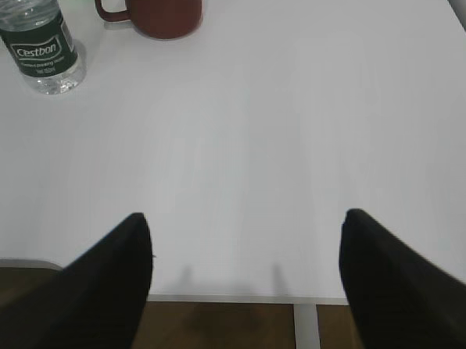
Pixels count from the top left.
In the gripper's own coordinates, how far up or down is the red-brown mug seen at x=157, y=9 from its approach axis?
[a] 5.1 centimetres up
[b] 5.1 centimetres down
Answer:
a
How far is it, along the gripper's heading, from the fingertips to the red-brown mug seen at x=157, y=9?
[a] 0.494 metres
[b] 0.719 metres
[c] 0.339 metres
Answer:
c
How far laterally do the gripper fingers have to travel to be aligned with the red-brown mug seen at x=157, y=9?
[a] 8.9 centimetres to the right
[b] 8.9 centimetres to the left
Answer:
b
